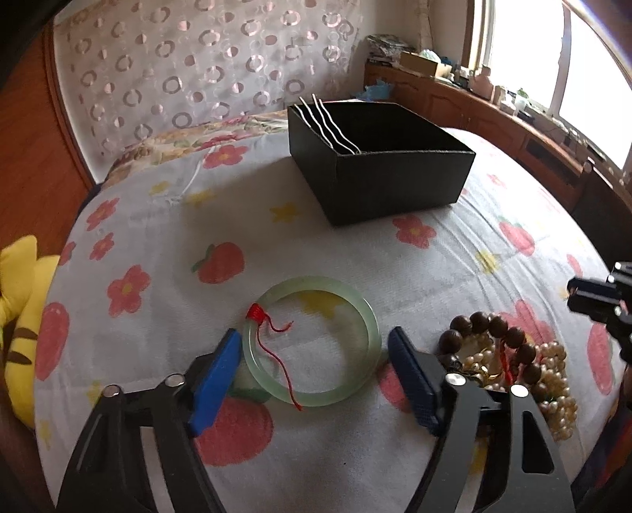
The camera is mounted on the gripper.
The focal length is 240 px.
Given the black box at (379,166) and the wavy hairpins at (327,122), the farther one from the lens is the wavy hairpins.
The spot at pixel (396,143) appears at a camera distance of 0.240 metres.
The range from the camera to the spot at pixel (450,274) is 0.149 metres.
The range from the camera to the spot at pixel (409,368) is 0.086 metres.
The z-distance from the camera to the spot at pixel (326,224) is 0.176 metres.
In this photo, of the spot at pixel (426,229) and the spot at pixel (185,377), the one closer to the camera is the spot at pixel (185,377).
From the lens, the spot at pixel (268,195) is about 0.198 metres away.
